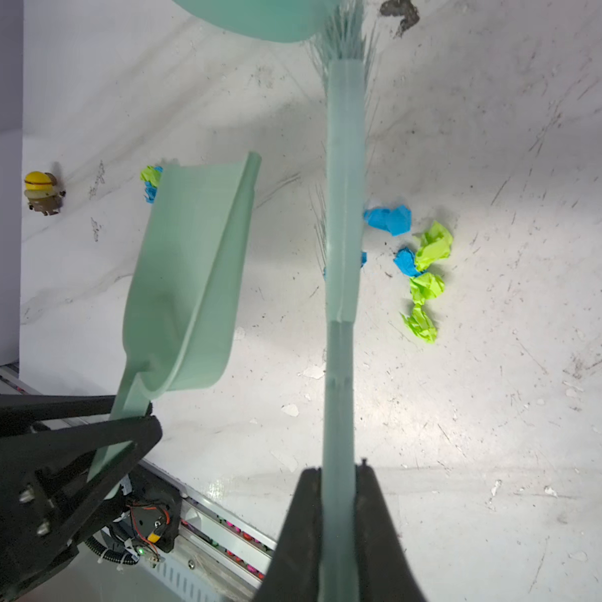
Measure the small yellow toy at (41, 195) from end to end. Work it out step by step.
Real size ~ 4.6 cm
Edges: (36, 210), (49, 173)
Size in pixels = sqrt((49 - 36)**2 + (210 - 173)**2) = 39 px
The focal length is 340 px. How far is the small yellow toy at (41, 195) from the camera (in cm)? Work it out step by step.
Distance from the camera = focal length * real size / size in pixels = 340 * 4.6 / 39 = 40.1 cm
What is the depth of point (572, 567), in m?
0.22
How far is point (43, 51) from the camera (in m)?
0.43
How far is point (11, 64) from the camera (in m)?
0.47
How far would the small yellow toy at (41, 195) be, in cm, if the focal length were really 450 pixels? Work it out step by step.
Distance from the camera = focal length * real size / size in pixels = 450 * 4.6 / 39 = 53.1 cm
